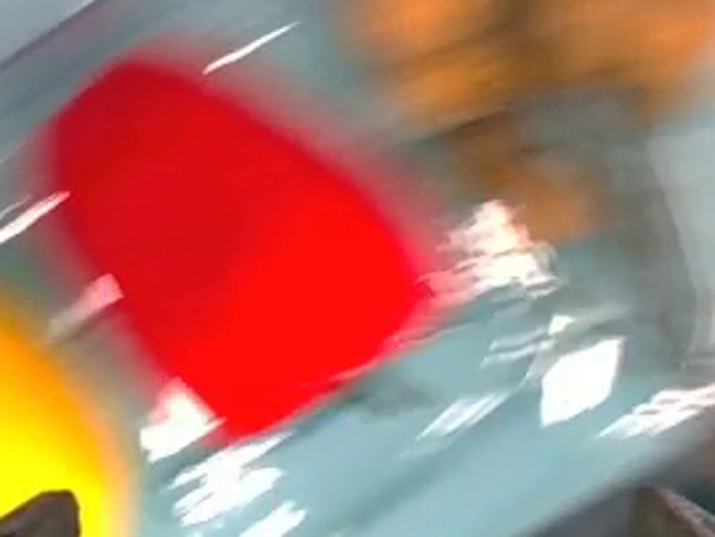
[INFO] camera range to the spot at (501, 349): 12.1in
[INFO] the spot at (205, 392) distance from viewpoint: 8.3in
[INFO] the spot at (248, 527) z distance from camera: 11.6in
